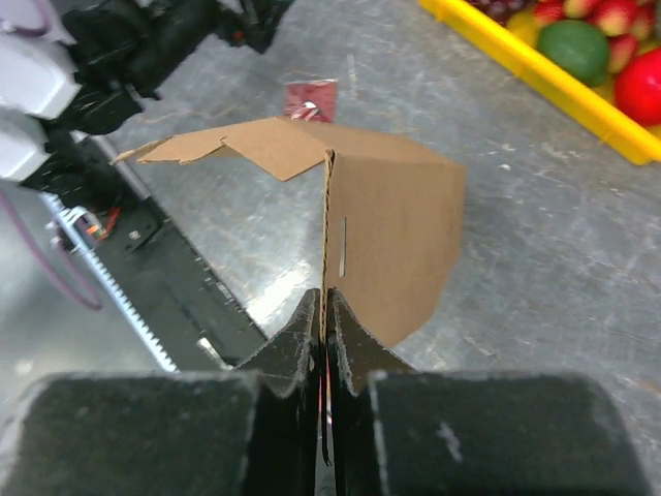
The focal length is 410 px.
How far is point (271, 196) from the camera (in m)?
0.53
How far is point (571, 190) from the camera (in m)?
0.46
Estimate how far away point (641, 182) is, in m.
0.44
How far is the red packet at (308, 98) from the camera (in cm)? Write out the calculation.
True size ≈ 6.8 cm
Edge pixels: (286, 97), (334, 101)
Apparent size = √((334 − 286)² + (101 − 97)²) = 48 px
Depth = focal length × true size / apparent size = 410 × 6.8 / 48 = 58.1 cm
